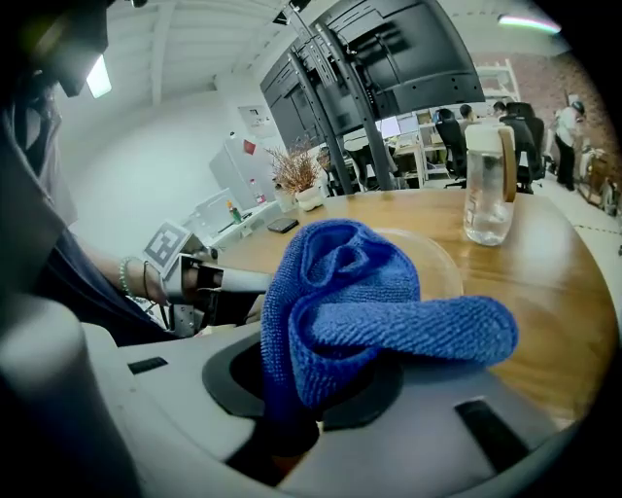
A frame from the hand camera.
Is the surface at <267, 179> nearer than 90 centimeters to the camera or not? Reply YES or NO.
NO
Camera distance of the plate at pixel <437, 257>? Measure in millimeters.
165 millimeters or so.
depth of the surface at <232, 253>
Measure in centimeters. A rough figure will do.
Looks like 54 centimeters.
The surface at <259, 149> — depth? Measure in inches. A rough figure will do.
58 inches.
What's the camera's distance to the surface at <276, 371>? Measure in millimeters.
Looks like 61 millimeters.
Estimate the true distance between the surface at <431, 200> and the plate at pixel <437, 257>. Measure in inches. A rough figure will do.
Best guess: 8 inches.
